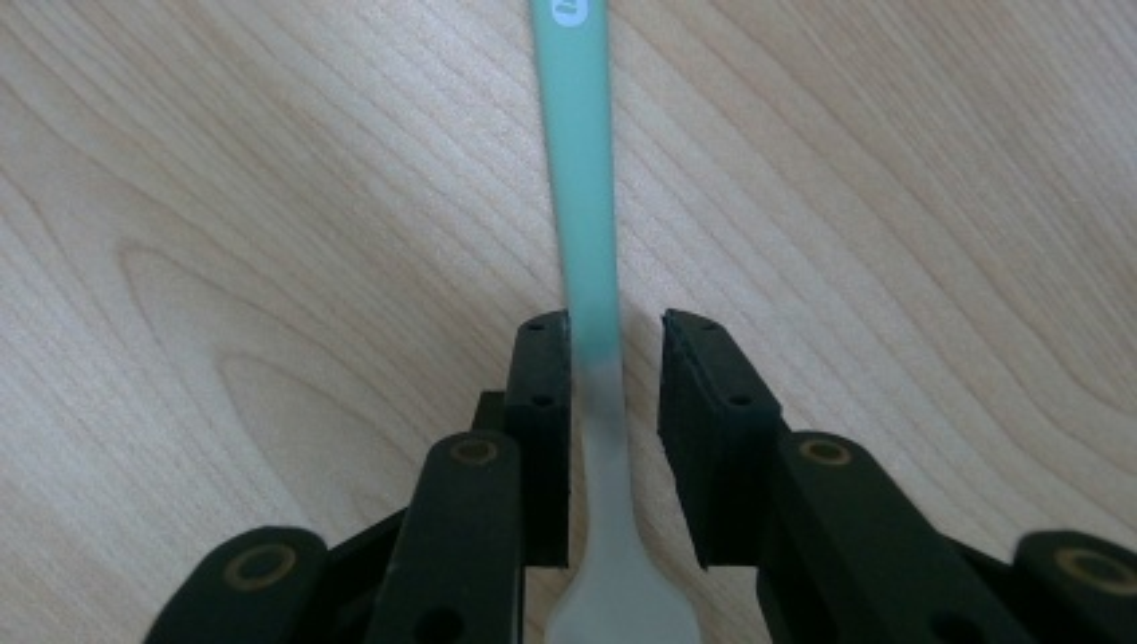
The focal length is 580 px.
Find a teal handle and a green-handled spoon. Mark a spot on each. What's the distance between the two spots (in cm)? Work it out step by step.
Teal handle: at (585, 165), depth ~ 9.4 cm
Green-handled spoon: at (620, 607), depth ~ 10.9 cm
Offset across the image ~ 7.9 cm
Depth offset = 10.9 - 9.4 = 1.5 cm
Total distance = sqrt(offset across the image**2 + depth offset**2) = sqrt(7.9**2 + 1.5**2) = 8.0 cm
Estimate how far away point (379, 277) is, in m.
0.12
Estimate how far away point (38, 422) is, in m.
0.12
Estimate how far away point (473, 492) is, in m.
0.06
